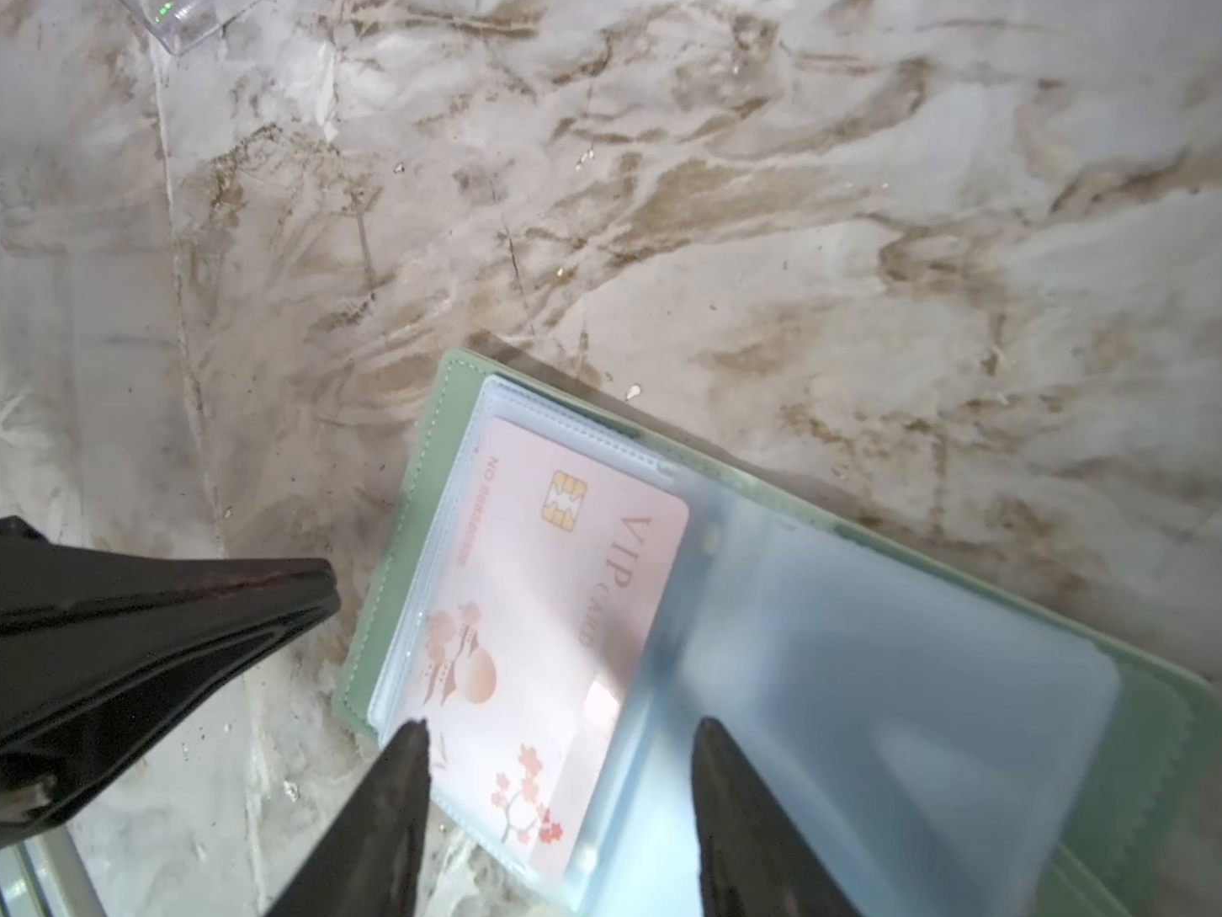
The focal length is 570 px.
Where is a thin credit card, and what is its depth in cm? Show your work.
Location: (565, 545)
Edge pixels: (466, 817), (591, 460)
Apparent span = √((591 − 466)² + (817 − 460)²) = 378 px
Actual span ≈ 8.7 cm
Depth = focal length × actual span ÷ apparent span = 570 × 8.7 ÷ 378 = 13.1 cm
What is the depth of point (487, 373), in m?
0.154
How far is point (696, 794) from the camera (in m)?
0.092
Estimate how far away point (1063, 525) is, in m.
0.098
